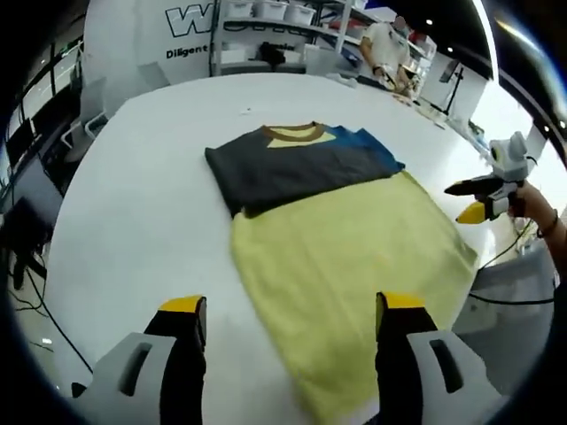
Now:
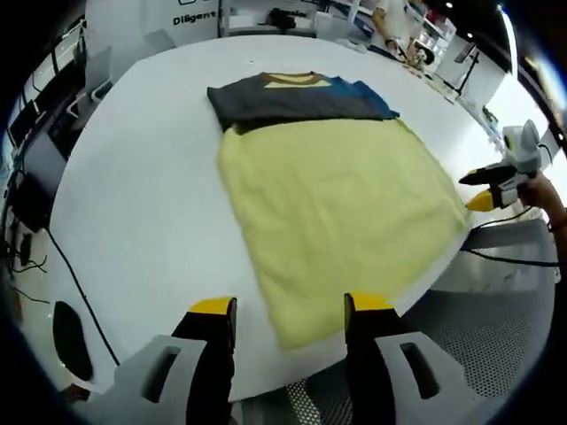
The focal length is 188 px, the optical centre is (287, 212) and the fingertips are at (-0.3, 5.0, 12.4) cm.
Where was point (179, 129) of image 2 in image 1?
[179, 204]
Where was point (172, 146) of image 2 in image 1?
[174, 228]
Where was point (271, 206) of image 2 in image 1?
[296, 309]
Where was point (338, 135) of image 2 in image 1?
[352, 210]
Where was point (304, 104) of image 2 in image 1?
[312, 172]
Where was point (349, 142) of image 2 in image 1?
[363, 217]
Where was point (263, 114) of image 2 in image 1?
[273, 193]
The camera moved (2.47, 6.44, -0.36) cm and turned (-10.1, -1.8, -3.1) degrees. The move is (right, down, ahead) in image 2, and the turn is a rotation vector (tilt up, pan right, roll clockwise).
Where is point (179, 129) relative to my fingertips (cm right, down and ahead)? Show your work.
In image 1: (179, 204)
Lens distortion: too large to triangulate
Depth by eye ≈ 21.6 cm
Right of the camera ≈ -15.4 cm
Down from the camera ≈ -11.8 cm
From the fingertips = (right, down, depth) - fingertips = (-15.4, -11.8, 21.6) - (-0.3, 5.0, 12.4) = (-15.1, -16.8, 9.2) cm
Between the fingers? no
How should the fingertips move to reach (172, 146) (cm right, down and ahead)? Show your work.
In image 1: (174, 228)
Lens distortion: too large to triangulate
Depth by eye ≈ 19.9 cm
Right of the camera ≈ -14.9 cm
Down from the camera ≈ -8.5 cm
From the fingertips = (right, down, depth) - fingertips = (-14.9, -8.5, 19.9) - (-0.3, 5.0, 12.4) = (-14.6, -13.5, 7.5) cm
Between the fingers? no
